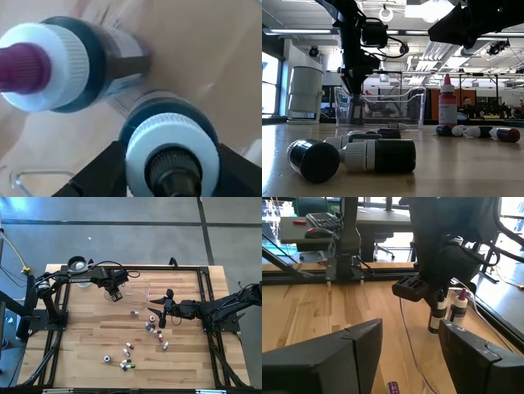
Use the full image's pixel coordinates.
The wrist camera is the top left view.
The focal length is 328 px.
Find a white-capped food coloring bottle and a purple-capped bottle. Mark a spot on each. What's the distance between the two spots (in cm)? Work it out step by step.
White-capped food coloring bottle: pixel (171, 162), depth ≈ 8.4 cm
Purple-capped bottle: pixel (47, 79), depth ≈ 9.1 cm
Gap across the image ≈ 4.0 cm
Depth gap = 9.1 - 8.4 = 0.7 cm
Straight-line distance = √(gap across the image² + depth gap²) = √(4.0² + 0.7²) = 4.1 cm
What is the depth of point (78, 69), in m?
0.097
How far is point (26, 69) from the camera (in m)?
0.086
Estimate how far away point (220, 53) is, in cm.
17.7
